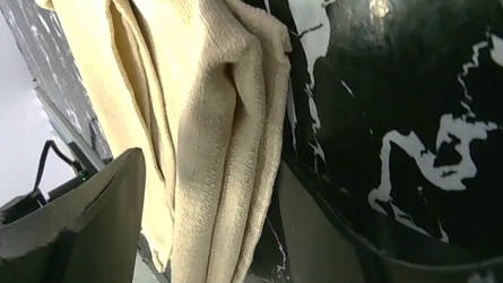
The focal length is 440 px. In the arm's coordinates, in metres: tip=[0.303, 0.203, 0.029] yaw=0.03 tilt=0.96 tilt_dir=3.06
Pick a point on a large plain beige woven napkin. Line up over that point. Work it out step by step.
Large plain beige woven napkin: pixel (183, 65)
Where the gripper would land: (207, 161)
Error right in the image ≈ -0.017 m
Error up in the image ≈ 0.029 m
Image right, in the arm's axes = (cos(yaw), sin(yaw)) = (cos(0.03), sin(0.03)) = (1.000, 0.030)
Image up, in the arm's axes = (-sin(yaw), cos(yaw)) = (-0.030, 1.000)
Move = error right × image right + error up × image up = -0.017 × (1.000, 0.030) + 0.029 × (-0.030, 1.000) = (-0.018, 0.028) m
Goal = tip + move = (0.303, 0.203) + (-0.018, 0.028) = (0.285, 0.231) m
Length of the move = √((-0.018)² + 0.028²) = 0.033 m
Lined up before the move (within 0.02 m)? 0.033 ≥ 0.02, so no
